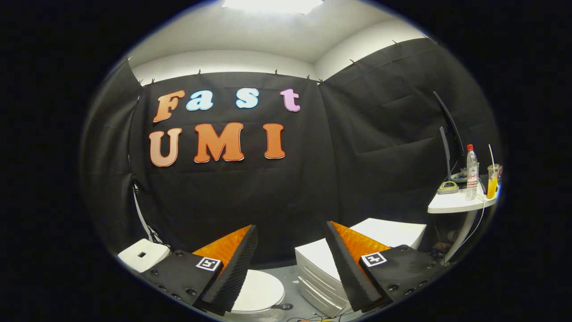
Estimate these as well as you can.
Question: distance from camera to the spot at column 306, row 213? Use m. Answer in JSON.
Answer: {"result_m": 1.165}

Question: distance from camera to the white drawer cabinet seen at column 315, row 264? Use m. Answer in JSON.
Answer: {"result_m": 0.404}

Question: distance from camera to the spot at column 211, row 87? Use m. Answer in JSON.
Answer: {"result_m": 1.033}

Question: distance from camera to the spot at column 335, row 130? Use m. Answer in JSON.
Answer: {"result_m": 1.295}

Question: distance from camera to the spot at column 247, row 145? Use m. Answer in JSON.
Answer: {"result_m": 1.073}

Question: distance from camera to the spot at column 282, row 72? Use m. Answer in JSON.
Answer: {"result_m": 1.375}

